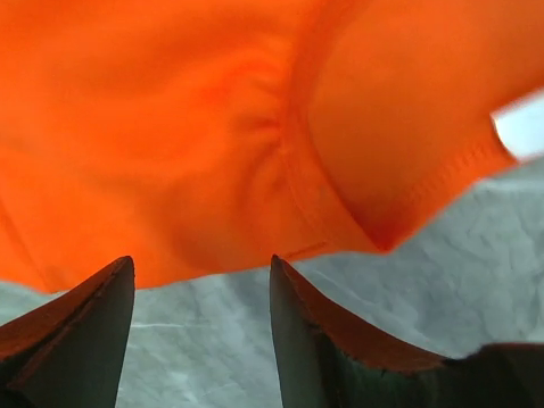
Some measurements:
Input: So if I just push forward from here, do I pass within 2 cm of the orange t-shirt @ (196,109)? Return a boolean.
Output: False
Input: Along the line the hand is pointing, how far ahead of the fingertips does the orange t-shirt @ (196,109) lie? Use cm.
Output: Roughly 4.1 cm.
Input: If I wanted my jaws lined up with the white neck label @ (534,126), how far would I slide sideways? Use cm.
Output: Right by 10.5 cm.
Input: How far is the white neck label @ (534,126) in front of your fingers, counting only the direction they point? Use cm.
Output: Roughly 2.9 cm.
